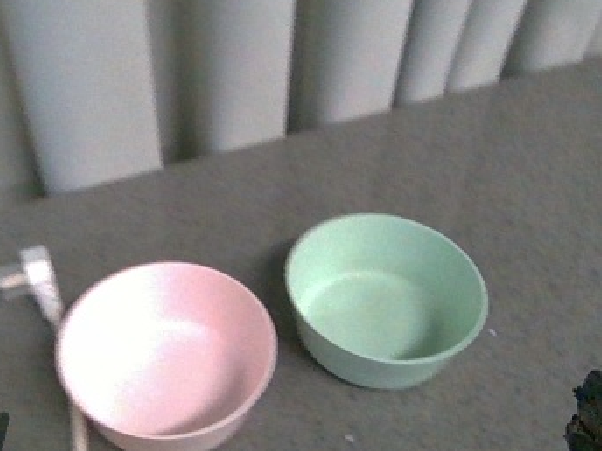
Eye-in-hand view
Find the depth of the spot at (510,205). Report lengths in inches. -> Approx. 22.6 inches
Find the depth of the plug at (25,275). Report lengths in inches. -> Approx. 17.3 inches
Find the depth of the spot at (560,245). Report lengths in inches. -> Approx. 21.4 inches
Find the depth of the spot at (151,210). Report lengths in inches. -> Approx. 20.9 inches
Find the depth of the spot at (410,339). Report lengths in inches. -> Approx. 17.8 inches
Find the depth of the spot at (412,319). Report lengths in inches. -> Approx. 18.3 inches
